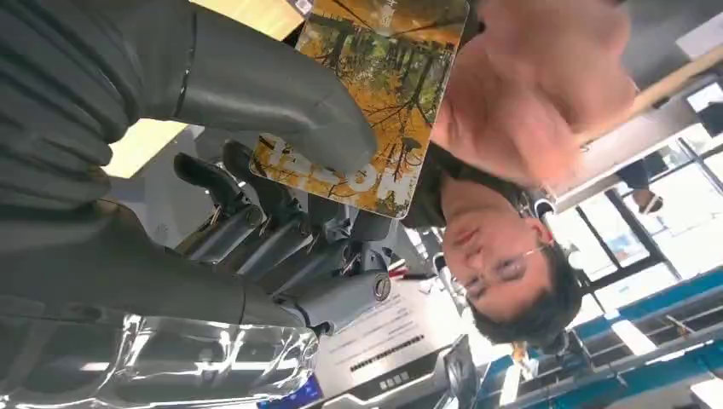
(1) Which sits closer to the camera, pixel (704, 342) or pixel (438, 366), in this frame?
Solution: Pixel (704, 342)
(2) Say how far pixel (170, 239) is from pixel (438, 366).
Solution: 6.41m
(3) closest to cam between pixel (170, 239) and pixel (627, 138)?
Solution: Pixel (170, 239)
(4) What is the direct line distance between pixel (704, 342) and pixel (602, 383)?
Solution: 0.84m
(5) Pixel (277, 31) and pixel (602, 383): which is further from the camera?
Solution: Pixel (602, 383)
